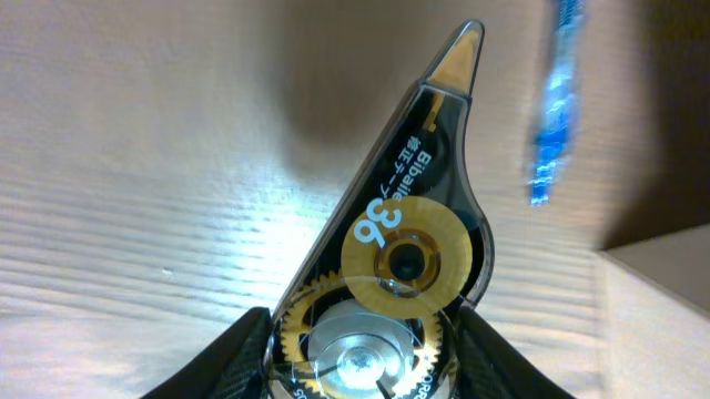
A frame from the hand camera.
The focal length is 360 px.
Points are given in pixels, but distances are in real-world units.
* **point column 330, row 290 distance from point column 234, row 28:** 12.0 centimetres
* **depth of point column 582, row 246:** 18.1 centimetres
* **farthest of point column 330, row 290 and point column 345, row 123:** Point column 345, row 123
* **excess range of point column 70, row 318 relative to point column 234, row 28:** 3.1 centimetres
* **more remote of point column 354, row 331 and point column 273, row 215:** Point column 273, row 215
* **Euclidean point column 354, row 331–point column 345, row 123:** 10.2 centimetres
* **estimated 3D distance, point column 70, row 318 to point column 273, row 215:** 11.5 centimetres
